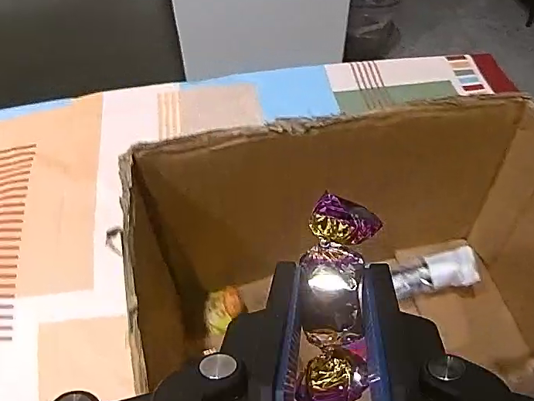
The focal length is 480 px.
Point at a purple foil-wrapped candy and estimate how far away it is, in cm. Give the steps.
Location: (338, 219)
Endpoints: (313, 211), (372, 235)
Size in the image = √((372 − 313)² + (235 − 211)²) = 64 px
Physical size ≈ 1.7 cm
Depth = focal length × physical size ÷ size in the image = 480 × 1.7 ÷ 64 = 12.8 cm
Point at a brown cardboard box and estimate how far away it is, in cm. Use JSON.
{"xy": [481, 170], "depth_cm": 29.8}
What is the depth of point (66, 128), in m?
0.409
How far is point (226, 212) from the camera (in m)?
0.253
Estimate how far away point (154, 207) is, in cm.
23.2
